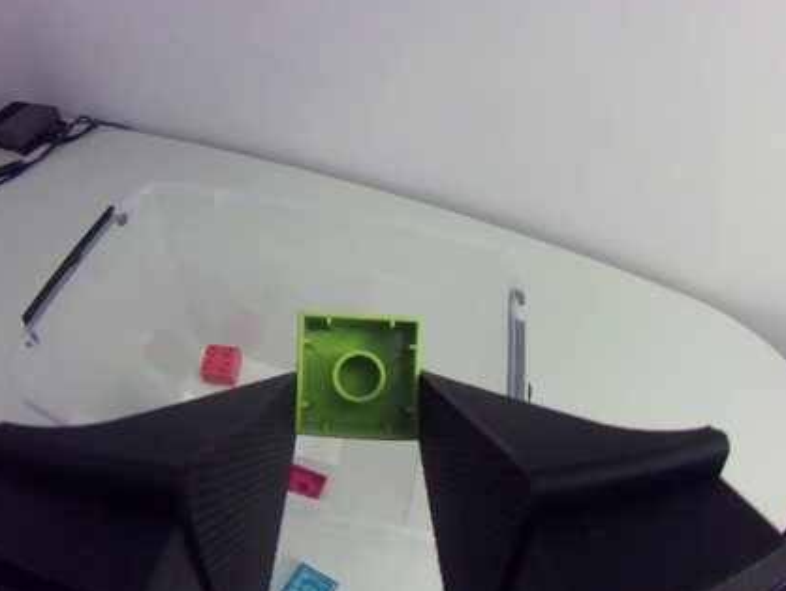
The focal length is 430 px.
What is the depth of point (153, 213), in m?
0.298
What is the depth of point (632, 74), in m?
0.364
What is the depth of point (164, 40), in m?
0.546
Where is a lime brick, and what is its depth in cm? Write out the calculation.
Position in the image: (358, 377)
Endpoints: (354, 437), (360, 315)
Apparent size = √((360 - 354)² + (437 - 315)²) = 122 px
Real size ≈ 3.0 cm
Distance from the camera = focal length × real size / apparent size = 430 × 3.0 / 122 = 10.6 cm
